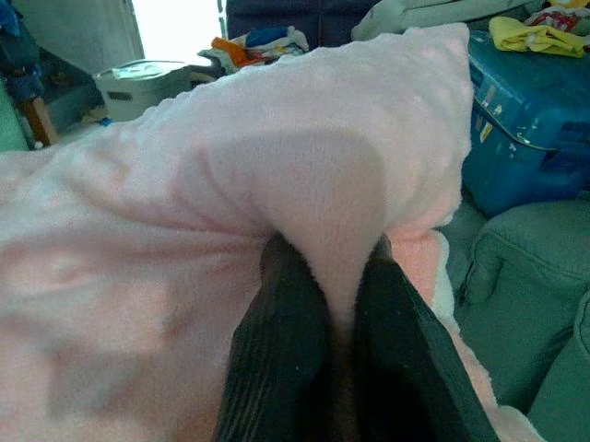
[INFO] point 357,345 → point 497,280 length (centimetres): 76.2
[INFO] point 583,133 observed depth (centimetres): 64.0
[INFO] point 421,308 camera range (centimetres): 6.5
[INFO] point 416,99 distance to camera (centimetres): 10.7
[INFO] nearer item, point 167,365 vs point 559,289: point 167,365
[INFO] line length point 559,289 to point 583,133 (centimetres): 29.3
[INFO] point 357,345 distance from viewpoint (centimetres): 6.5
